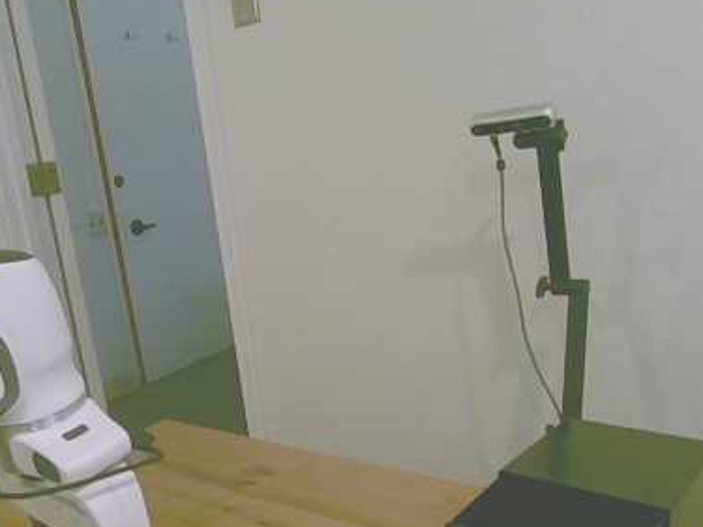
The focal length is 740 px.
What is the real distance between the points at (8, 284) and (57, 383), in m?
0.090
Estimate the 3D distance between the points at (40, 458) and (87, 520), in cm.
6.6
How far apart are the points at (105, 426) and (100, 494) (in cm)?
5.6
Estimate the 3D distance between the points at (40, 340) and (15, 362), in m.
0.029
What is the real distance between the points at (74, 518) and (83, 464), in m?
0.077
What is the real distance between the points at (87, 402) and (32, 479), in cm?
7.8
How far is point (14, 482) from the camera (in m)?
0.687
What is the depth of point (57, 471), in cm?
57.0
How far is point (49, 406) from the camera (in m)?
0.591
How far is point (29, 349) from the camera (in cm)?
57.0
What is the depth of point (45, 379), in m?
0.587
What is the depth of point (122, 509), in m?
0.587
